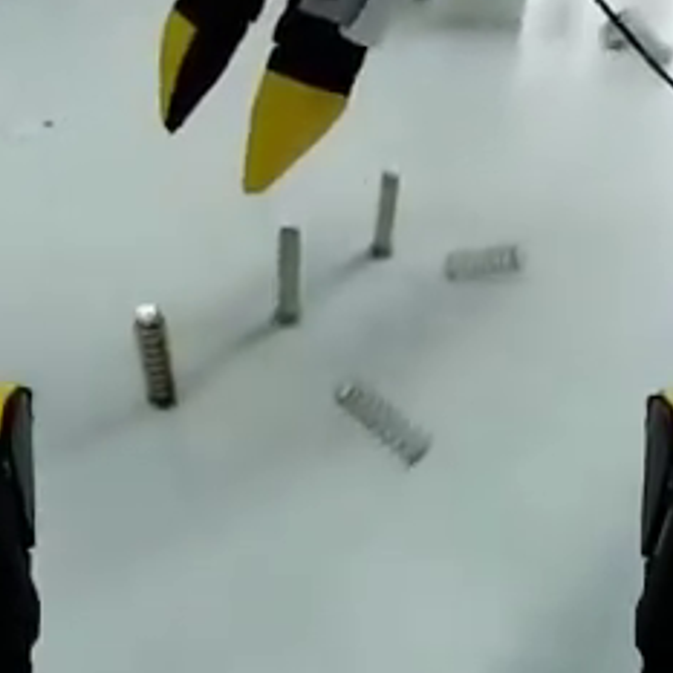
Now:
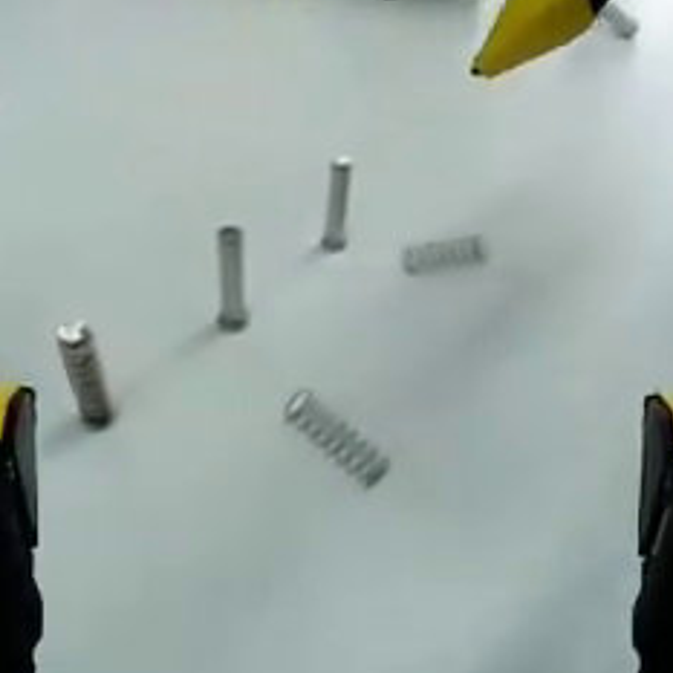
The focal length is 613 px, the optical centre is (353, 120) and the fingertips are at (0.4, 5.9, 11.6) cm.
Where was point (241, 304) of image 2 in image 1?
[296, 301]
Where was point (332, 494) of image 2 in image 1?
[376, 476]
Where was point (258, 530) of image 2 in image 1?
[307, 503]
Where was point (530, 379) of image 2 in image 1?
[560, 376]
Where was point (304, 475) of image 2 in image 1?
[351, 457]
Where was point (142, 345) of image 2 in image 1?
[204, 335]
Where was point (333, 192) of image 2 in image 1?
[383, 201]
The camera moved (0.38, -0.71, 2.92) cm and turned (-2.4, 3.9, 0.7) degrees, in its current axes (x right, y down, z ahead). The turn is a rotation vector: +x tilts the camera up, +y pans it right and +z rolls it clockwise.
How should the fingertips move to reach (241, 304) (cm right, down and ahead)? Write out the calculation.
In image 1: (296, 301)
Lens distortion: too large to triangulate
Depth by eye ≈ 29.0 cm
Right of the camera ≈ -5.5 cm
Down from the camera ≈ 9.1 cm
Offset = (right, down, depth) − fingertips = (-5.5, 9.1, 29.0) − (0.4, 5.9, 11.6) = (-5.9, 3.2, 17.4) cm
Between the fingers? no
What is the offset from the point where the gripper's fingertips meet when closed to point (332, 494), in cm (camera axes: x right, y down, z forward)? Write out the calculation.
In image 1: (376, 476)
Lens distortion: too large to triangulate
Depth by eye ≈ 21.5 cm
Right of the camera ≈ -0.9 cm
Down from the camera ≈ 15.2 cm
Offset = (right, down, depth) − fingertips = (-0.9, 15.2, 21.5) − (0.4, 5.9, 11.6) = (-1.3, 9.3, 9.9) cm
Between the fingers? no
